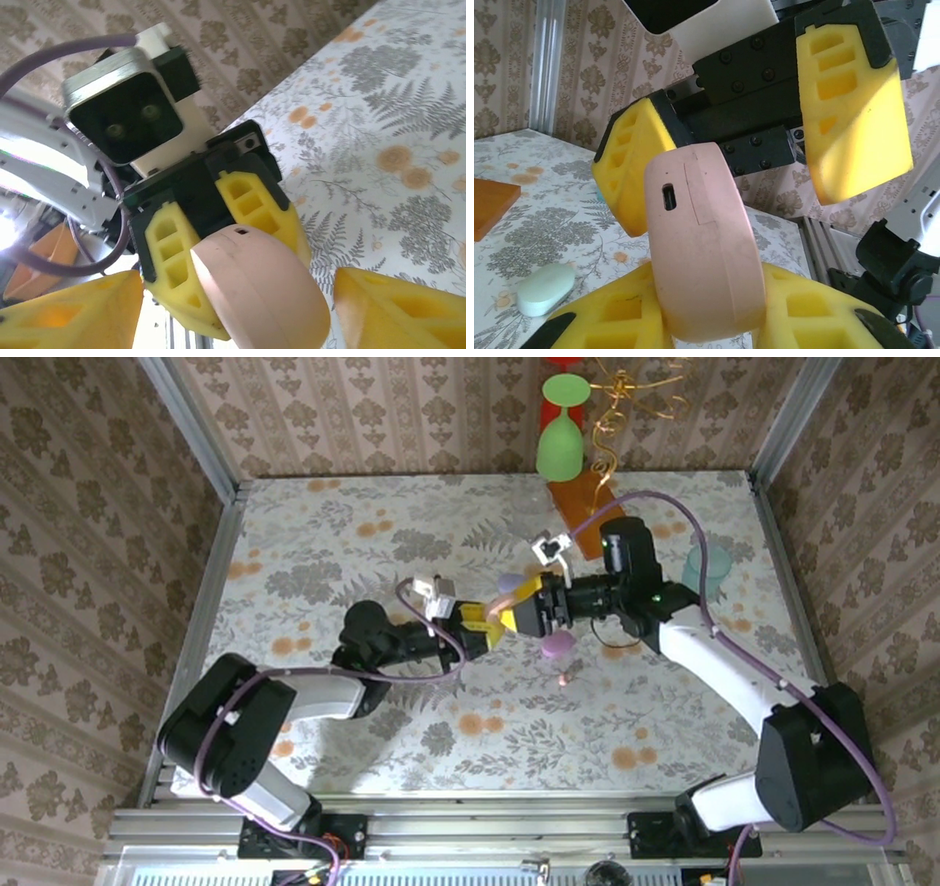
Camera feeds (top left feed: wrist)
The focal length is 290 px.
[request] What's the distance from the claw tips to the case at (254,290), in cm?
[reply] 2.0 centimetres
